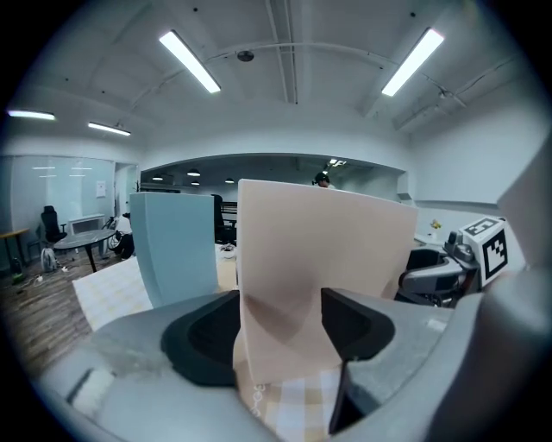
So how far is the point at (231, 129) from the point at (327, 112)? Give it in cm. roughly 213.3 centimetres
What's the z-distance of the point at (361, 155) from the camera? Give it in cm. roughly 222.4 centimetres
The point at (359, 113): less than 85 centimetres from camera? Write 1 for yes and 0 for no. 0
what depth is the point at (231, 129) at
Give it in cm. roughly 247.9 centimetres
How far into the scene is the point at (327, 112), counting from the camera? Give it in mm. roughly 2161 millimetres
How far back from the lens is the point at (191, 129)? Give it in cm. roughly 256.6 centimetres
